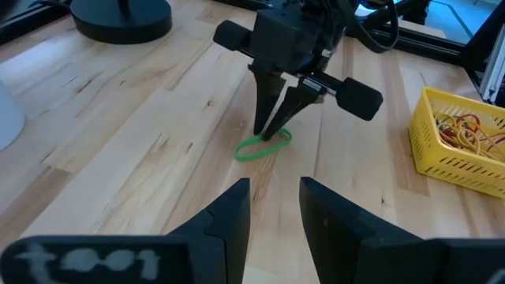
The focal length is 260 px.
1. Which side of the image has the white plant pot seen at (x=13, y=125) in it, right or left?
Left.
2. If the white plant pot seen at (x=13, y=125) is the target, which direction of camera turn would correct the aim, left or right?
Left.
